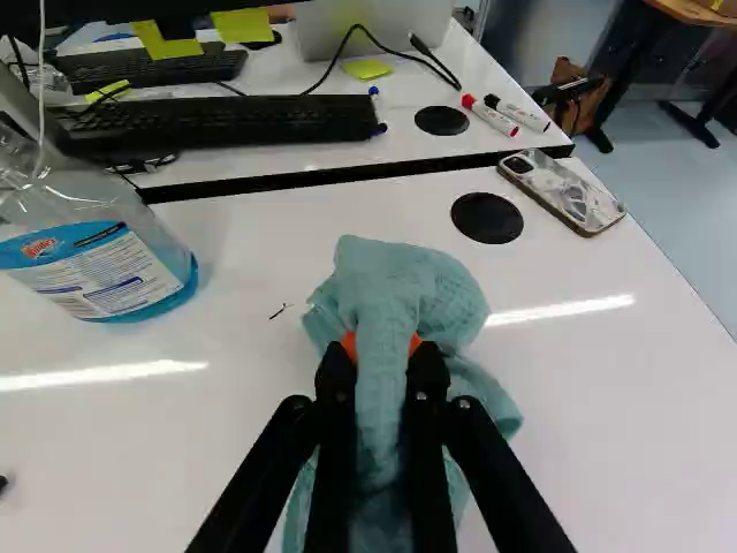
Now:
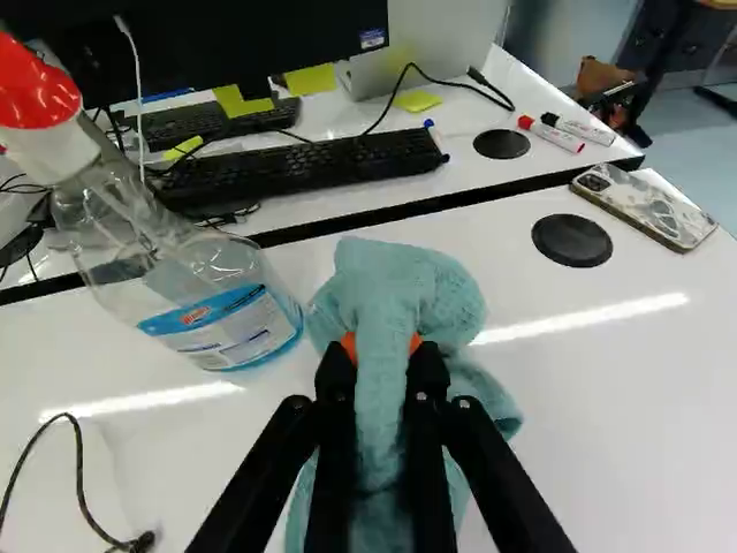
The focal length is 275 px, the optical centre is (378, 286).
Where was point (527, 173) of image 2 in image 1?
[460, 151]
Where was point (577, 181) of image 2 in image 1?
[503, 162]
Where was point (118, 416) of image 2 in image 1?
out of view
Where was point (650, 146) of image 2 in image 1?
[610, 153]
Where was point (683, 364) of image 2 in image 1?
[563, 338]
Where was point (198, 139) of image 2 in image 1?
[124, 83]
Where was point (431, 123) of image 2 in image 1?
[375, 91]
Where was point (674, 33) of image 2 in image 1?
[644, 43]
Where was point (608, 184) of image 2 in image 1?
[531, 168]
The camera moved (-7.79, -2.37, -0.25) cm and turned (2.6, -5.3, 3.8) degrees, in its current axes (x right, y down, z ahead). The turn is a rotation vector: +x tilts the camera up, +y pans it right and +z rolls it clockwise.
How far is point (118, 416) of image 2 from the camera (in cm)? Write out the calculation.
In image 1: out of view, so can't triangulate
Depth by eye ≈ 26.4 cm
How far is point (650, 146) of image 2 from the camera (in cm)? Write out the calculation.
In image 1: (610, 153)
Lens distortion: too large to triangulate
Depth by eye ≈ 165.5 cm
